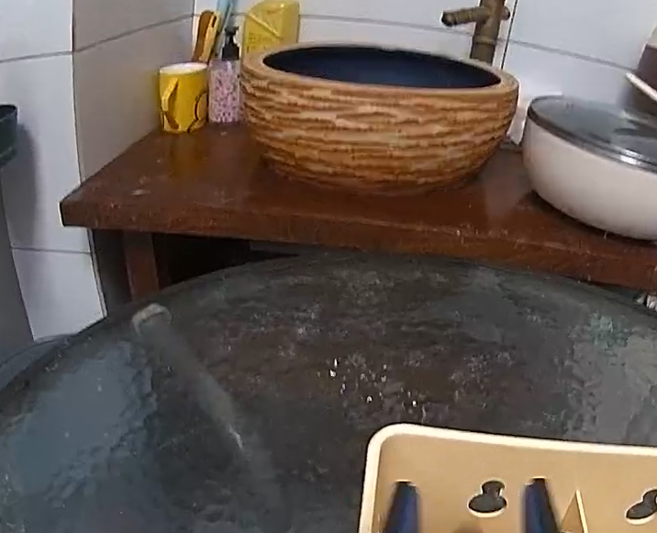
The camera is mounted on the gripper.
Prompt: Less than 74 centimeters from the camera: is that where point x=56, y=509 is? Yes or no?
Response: yes

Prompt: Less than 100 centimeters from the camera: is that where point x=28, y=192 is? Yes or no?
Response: yes

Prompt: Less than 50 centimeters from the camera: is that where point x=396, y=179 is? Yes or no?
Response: no

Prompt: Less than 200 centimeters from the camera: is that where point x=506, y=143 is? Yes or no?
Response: yes

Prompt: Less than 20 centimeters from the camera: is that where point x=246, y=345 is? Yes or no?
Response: no

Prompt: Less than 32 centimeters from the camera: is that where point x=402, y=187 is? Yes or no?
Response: no

